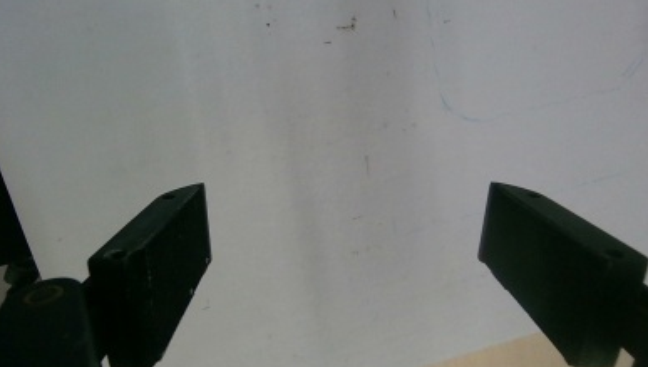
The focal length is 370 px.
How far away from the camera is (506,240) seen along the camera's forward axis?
0.304 feet

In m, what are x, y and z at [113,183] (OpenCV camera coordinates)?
(-0.139, 0.000, 0.234)

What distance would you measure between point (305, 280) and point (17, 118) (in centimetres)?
21.6

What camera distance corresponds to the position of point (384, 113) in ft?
0.86

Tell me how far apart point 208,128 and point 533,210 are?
0.671ft

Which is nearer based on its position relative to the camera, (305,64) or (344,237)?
(305,64)

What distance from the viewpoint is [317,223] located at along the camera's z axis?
26.5 centimetres

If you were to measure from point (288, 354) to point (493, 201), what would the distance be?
0.762 ft

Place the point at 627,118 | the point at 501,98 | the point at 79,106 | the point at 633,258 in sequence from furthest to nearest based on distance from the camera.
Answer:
the point at 627,118, the point at 501,98, the point at 79,106, the point at 633,258

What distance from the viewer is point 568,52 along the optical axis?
0.927 ft

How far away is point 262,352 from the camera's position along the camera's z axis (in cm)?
27.4

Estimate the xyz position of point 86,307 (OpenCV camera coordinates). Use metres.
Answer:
(-0.040, 0.021, 0.060)

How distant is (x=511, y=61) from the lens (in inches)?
10.80

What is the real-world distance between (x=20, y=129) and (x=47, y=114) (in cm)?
1.9

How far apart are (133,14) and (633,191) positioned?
40.9 cm

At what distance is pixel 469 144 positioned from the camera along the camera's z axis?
27.9 centimetres

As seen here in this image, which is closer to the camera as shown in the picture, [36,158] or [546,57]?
[36,158]

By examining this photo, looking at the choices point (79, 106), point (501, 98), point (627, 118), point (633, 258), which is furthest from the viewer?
point (627, 118)

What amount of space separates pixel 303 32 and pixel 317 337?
22.3cm

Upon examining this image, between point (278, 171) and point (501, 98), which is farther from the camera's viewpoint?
point (501, 98)

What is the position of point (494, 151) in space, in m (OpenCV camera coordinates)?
(0.132, -0.024, 0.284)

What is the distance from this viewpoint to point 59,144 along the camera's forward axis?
0.23m

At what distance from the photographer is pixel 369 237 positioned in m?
0.28
